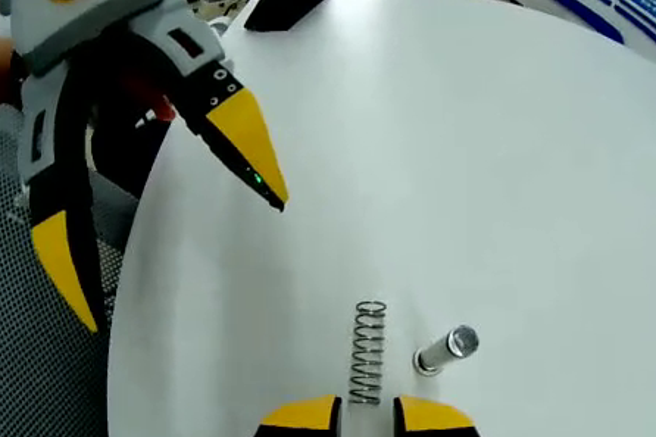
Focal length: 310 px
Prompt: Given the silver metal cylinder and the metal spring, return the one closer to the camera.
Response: That's the silver metal cylinder.

